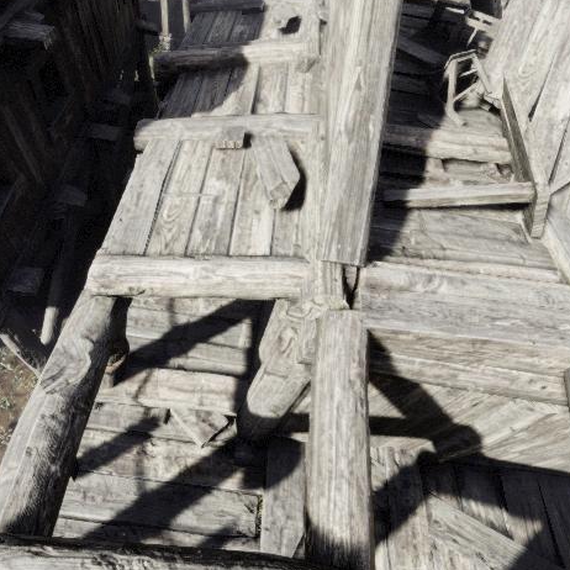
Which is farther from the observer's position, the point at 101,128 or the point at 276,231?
the point at 101,128

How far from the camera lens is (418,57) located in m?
5.59

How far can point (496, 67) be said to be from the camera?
520 cm

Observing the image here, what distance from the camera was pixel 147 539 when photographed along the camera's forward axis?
4779 millimetres

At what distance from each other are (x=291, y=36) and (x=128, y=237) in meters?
4.68

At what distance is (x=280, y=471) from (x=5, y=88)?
259 inches

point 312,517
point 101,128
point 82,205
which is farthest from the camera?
point 101,128

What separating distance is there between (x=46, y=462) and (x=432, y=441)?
446cm

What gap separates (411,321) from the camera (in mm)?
3388

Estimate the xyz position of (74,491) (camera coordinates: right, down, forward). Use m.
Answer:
(-2.68, 2.61, 4.98)

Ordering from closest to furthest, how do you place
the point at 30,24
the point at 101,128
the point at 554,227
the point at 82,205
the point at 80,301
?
the point at 80,301, the point at 554,227, the point at 30,24, the point at 82,205, the point at 101,128

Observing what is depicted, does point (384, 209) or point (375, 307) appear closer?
point (375, 307)

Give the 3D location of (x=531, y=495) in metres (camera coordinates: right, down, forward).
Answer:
(3.23, 2.76, 5.75)

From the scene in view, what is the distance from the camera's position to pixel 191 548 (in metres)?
2.48

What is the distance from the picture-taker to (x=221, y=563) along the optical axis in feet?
7.74

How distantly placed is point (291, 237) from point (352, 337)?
124 centimetres

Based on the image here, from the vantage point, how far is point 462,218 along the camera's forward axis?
4.49m

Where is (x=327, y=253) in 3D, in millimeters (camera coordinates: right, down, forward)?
(356, -282, 3433)

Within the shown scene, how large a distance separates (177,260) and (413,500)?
440 cm

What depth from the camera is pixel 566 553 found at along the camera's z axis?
5.48m

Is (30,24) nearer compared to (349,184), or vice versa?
(349,184)

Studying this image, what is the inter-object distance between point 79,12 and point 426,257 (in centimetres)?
767

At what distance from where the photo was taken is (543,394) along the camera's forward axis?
3895 mm
